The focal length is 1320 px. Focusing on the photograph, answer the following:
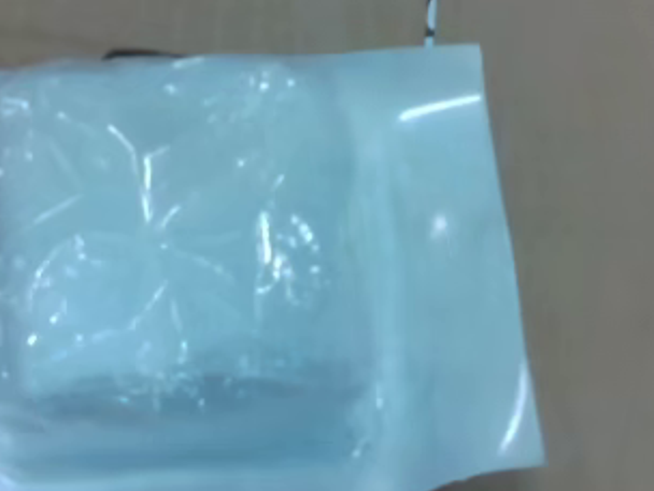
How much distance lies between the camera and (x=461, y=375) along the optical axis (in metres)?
0.182

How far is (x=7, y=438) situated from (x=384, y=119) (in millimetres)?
69

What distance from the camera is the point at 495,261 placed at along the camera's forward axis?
18.8cm

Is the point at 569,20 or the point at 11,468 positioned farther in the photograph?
the point at 569,20

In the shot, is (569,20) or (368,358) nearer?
(368,358)

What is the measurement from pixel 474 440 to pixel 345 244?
32 mm

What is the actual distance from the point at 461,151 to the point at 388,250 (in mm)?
20

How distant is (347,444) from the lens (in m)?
0.177

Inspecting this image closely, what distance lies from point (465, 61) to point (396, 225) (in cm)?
3.2

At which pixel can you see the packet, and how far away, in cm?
(211,289), 17.1 cm

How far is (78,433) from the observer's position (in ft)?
0.561

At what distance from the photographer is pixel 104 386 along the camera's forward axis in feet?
0.545

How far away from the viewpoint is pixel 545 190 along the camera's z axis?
8.13 inches

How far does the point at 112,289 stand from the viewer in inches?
6.69

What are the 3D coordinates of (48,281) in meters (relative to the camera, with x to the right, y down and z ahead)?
(-0.036, 0.005, 0.170)

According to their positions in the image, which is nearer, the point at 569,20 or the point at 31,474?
the point at 31,474

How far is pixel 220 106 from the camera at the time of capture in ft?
0.590

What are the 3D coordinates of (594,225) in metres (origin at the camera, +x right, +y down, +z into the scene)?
(0.041, -0.003, 0.205)
